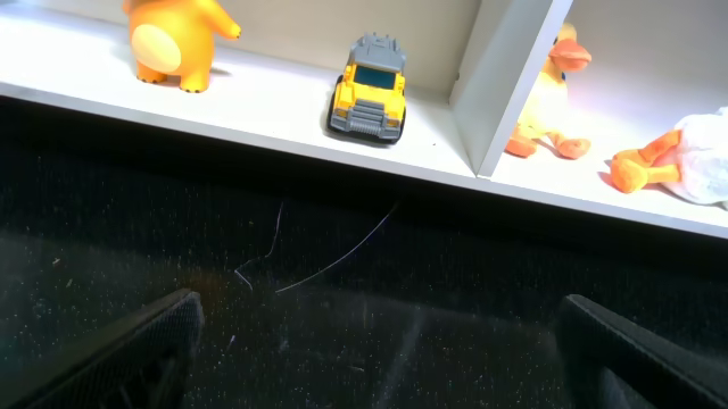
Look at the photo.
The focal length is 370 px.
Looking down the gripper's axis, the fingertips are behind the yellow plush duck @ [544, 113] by 28.7 cm.
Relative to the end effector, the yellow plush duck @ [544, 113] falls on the right.
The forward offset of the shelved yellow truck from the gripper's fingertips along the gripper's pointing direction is 21.2 cm.
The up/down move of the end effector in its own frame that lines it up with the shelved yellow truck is 1.3 cm up.
